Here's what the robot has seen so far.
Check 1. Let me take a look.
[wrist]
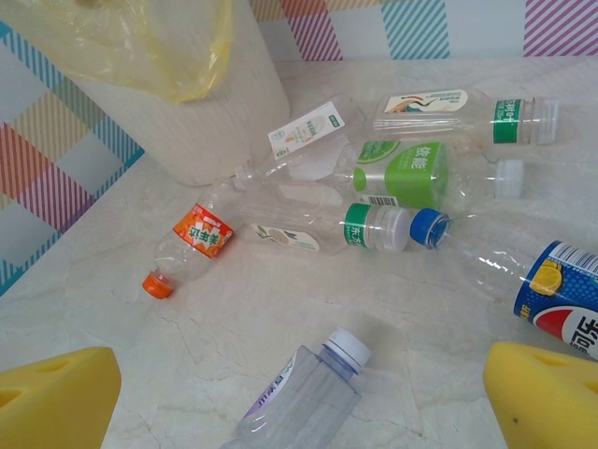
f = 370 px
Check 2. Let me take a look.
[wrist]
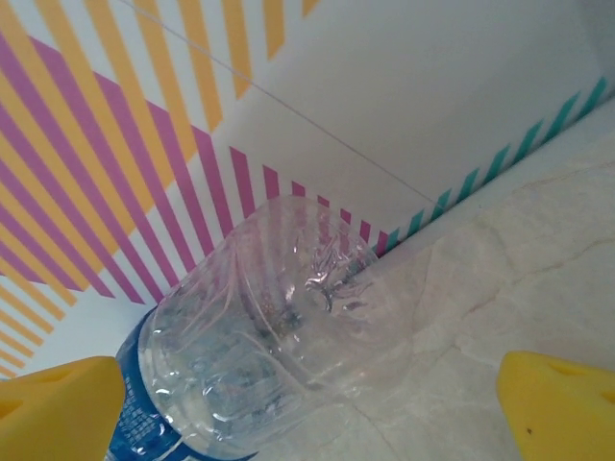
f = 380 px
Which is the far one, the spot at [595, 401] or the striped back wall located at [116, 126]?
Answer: striped back wall located at [116, 126]
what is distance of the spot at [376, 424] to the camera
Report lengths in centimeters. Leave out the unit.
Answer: 12.7
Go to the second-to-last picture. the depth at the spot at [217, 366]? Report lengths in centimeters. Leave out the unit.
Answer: 34.2
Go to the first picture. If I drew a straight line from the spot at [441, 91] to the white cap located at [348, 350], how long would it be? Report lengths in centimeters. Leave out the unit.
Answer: 26.5
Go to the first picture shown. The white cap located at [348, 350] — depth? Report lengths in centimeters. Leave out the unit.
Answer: 25.9
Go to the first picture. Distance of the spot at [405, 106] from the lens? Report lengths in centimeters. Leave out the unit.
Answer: 36.6
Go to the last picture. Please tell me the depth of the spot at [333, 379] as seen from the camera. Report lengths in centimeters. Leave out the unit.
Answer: 12.6
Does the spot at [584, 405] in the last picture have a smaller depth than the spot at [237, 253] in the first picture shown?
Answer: Yes
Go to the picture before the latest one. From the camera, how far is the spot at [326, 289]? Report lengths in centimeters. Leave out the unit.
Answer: 34.4
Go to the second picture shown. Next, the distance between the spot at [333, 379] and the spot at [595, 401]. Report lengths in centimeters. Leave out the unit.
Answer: 7.6
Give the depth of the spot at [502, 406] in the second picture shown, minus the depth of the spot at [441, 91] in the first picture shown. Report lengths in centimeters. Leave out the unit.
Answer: -26.7
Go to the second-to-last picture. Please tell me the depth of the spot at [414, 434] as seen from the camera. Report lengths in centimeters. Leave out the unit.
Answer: 24.6
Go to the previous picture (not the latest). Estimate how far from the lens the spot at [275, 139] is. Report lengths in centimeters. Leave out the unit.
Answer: 44.1
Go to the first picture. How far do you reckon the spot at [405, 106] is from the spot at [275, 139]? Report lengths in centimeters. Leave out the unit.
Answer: 15.5
